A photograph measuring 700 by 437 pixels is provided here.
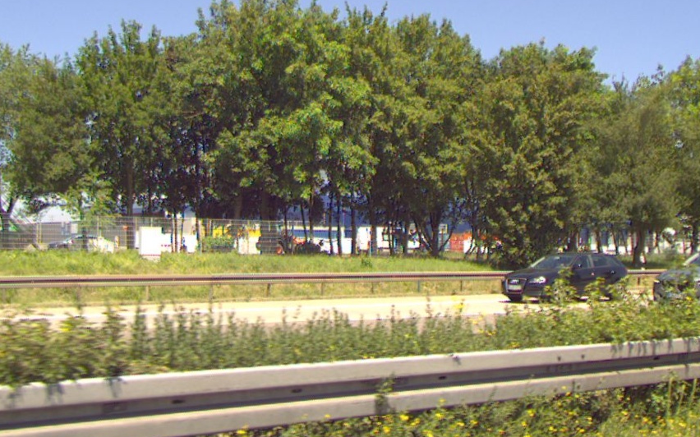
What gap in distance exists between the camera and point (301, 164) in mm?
38758

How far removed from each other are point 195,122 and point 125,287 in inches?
992

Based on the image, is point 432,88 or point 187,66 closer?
point 187,66

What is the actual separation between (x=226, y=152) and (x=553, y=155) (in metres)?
16.1

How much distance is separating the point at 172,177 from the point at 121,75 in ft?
20.9

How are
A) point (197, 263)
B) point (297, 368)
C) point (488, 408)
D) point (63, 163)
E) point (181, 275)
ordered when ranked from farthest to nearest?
point (63, 163) → point (197, 263) → point (181, 275) → point (488, 408) → point (297, 368)

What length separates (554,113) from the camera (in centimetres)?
3607

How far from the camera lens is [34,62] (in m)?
52.1

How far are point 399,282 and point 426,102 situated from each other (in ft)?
54.0

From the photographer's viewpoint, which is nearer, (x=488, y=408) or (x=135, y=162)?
(x=488, y=408)

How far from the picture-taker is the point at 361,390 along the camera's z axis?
4412mm

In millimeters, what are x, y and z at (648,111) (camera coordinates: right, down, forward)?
(14897, -5177, 42183)

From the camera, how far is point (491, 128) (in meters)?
37.3

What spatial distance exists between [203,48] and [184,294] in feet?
76.6

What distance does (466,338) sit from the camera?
502 cm

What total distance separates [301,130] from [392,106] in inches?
219

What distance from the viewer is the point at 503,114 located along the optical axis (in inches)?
1415

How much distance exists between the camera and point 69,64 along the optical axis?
46549 millimetres

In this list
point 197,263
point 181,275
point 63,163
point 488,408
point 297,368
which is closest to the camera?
point 297,368

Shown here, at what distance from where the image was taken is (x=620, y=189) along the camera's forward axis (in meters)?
41.0

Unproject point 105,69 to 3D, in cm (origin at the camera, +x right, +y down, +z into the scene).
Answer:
(-1358, -793, 4382)

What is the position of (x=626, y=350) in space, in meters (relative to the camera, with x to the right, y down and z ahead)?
(1.86, 0.86, 5.67)
